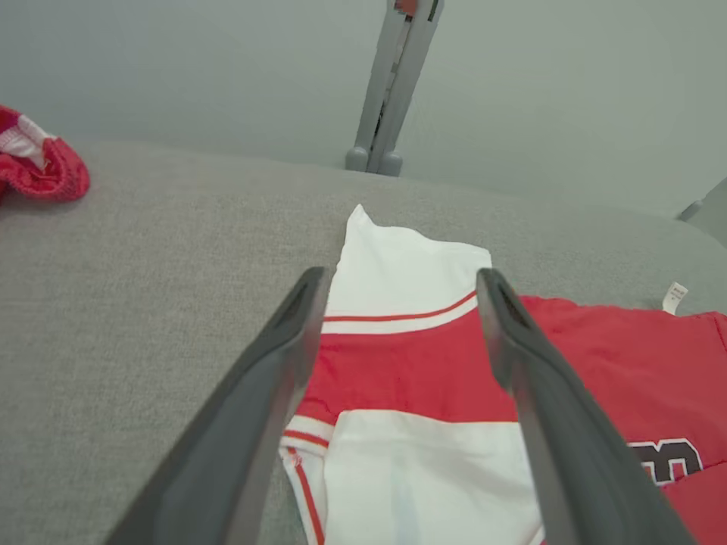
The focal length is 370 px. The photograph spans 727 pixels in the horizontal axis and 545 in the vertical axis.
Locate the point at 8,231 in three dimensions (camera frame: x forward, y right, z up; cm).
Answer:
(24.9, -23.4, 2.7)

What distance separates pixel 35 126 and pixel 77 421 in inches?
7.93

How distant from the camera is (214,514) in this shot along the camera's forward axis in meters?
0.056

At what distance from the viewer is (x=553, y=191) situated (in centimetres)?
83.9

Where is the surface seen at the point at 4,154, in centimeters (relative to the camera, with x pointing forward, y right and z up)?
(25.9, -25.0, 8.2)

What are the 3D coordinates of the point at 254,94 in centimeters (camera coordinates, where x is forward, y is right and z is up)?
(57.5, -16.9, 27.8)

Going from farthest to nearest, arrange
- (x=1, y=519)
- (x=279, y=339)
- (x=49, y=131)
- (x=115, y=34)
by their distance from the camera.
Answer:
(x=49, y=131) > (x=115, y=34) > (x=1, y=519) > (x=279, y=339)

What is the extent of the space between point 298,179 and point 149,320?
0.628 ft

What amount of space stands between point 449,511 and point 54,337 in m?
0.235

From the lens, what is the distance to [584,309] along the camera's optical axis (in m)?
0.310

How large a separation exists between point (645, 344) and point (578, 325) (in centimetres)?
6.7

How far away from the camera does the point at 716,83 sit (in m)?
0.672

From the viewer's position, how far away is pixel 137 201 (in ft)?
0.962

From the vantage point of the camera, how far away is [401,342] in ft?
0.812

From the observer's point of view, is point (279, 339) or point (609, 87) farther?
point (609, 87)

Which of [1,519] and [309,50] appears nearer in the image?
[1,519]

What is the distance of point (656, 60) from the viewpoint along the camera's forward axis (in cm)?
61.9

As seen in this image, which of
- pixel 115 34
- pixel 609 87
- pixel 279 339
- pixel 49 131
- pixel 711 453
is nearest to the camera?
pixel 279 339

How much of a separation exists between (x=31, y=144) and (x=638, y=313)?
0.514m

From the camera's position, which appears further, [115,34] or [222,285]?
[115,34]

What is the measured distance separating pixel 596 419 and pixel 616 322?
0.309 meters

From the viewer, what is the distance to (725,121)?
0.753 m

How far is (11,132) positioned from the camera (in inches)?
10.13
